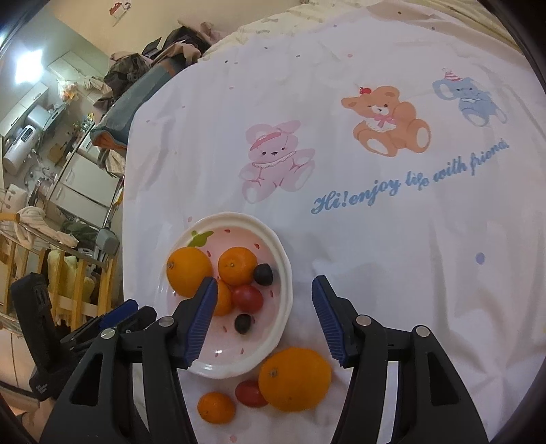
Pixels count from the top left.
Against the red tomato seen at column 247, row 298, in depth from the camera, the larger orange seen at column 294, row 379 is closer.
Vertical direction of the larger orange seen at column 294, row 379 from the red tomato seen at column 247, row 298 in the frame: down
